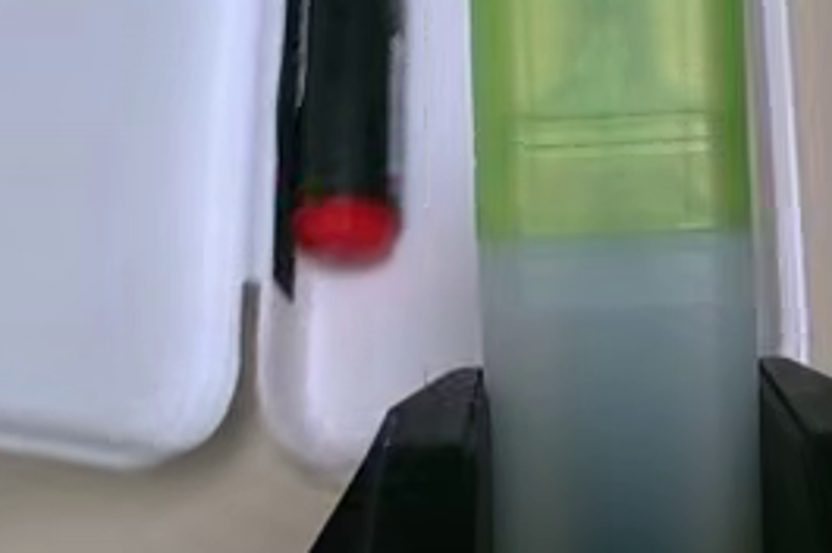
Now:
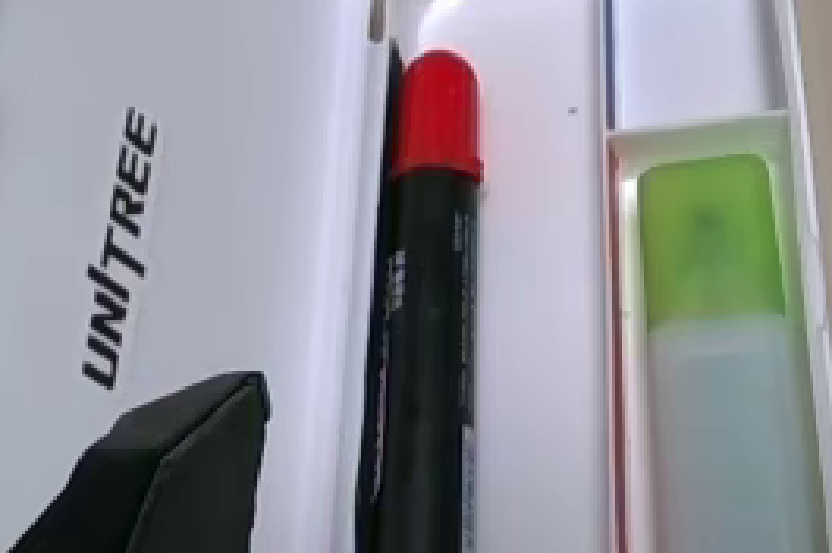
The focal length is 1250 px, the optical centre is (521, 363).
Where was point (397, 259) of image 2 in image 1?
out of view
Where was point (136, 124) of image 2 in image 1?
out of view
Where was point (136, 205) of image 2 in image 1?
out of view
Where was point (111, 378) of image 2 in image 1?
out of view
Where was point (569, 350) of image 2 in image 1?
out of view
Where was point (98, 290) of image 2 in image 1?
out of view
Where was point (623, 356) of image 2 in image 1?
out of view
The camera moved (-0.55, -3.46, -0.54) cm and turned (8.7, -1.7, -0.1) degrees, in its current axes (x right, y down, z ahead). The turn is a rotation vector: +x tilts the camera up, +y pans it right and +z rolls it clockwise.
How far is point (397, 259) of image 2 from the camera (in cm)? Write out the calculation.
In image 1: out of view, so can't triangulate
Depth by eye ≈ 24.4 cm
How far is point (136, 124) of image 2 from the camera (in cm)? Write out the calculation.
In image 1: out of view, so can't triangulate
Depth by eye ≈ 21.6 cm
